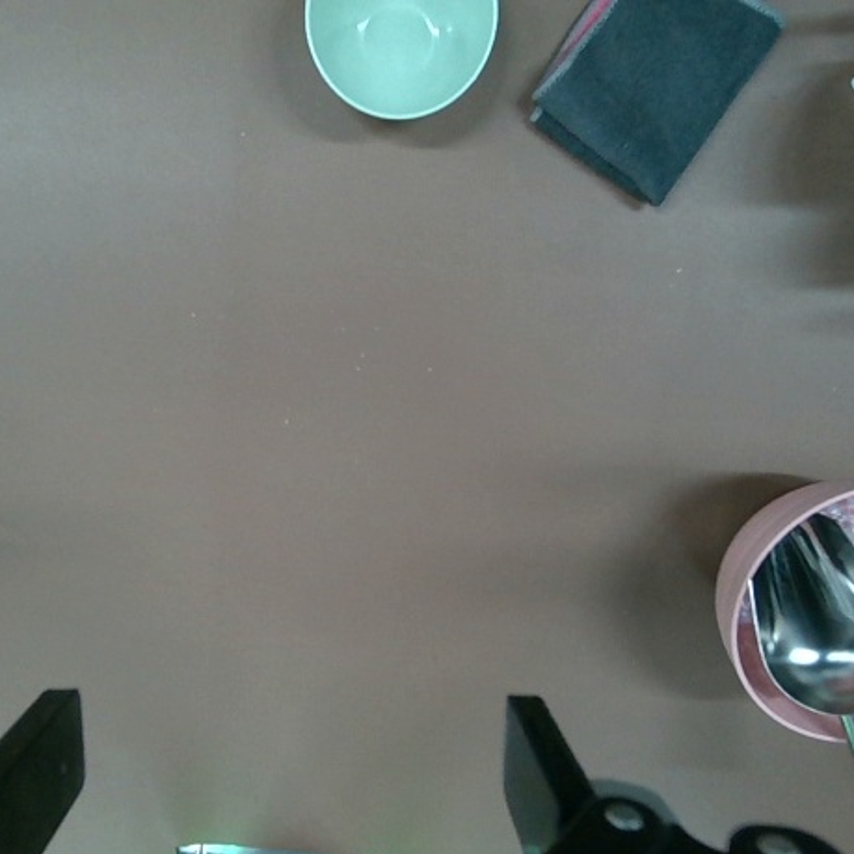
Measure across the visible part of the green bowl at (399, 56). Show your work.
Actual size ≈ 11.2 cm
Opposite edges: (315, 59), (486, 59)
Size in the image = 486 - 315 = 171 px
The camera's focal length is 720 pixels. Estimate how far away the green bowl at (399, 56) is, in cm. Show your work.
Distance from the camera = focal length × actual size / size in the image = 720 × 11.2 / 171 = 47.2 cm
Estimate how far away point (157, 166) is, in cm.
52.6
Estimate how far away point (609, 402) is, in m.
0.558
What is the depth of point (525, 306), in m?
0.542
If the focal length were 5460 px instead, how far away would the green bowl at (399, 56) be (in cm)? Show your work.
Distance from the camera = focal length × actual size / size in the image = 5460 × 11.2 / 171 = 357.6 cm
